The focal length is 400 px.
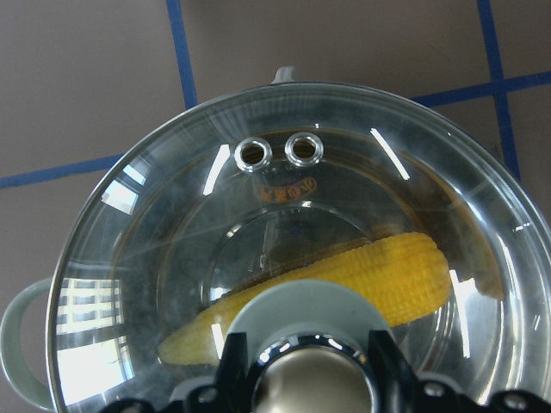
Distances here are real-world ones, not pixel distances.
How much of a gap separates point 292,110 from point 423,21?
175mm

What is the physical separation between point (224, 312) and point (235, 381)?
0.402 ft

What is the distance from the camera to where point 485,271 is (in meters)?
0.205

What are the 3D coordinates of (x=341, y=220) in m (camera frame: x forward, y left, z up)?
(0.246, -0.037, -0.010)

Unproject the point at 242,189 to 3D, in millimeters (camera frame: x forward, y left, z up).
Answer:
(236, 23, 8)

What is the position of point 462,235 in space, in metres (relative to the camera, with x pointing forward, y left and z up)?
(0.211, -0.097, -0.017)

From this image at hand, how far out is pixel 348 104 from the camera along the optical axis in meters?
0.197

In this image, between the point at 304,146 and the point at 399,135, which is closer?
the point at 399,135

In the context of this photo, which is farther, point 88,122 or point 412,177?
point 88,122

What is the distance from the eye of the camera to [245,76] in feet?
1.032

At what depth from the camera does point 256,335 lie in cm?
14.6

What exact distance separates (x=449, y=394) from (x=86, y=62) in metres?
0.338

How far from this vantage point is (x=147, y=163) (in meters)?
0.203

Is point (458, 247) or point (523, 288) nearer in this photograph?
point (523, 288)

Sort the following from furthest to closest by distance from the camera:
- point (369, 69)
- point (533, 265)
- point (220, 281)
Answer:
point (369, 69), point (220, 281), point (533, 265)

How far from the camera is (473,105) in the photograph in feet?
1.008

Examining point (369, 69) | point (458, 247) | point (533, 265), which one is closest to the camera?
point (533, 265)

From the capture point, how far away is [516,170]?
307mm

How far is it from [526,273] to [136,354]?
20.5cm

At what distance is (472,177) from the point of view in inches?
7.68

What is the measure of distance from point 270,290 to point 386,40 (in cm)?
24.0

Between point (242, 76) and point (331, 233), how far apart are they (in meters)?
0.151

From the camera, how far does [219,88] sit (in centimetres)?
31.6
